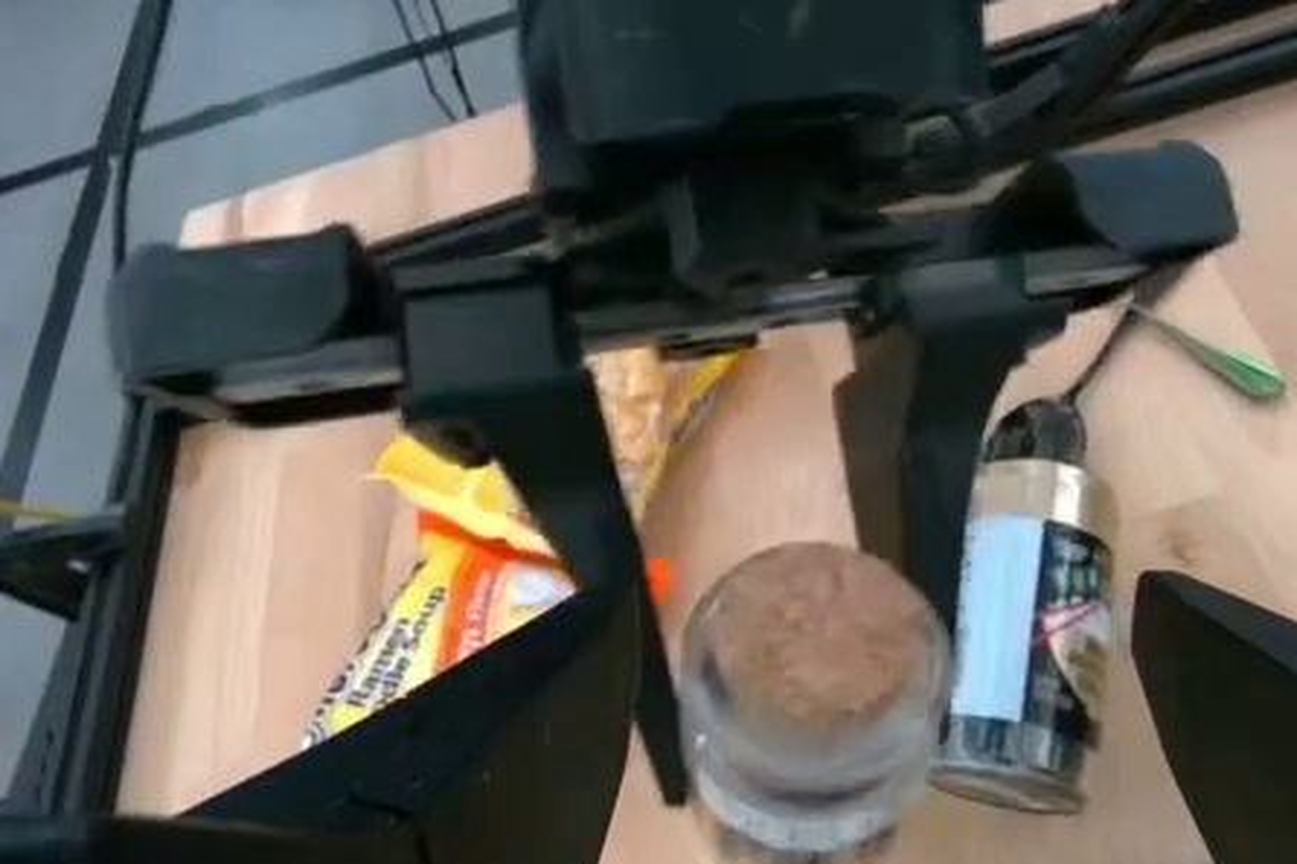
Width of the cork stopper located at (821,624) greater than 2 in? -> no
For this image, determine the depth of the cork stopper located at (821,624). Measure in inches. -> Depth: 5.3 in.
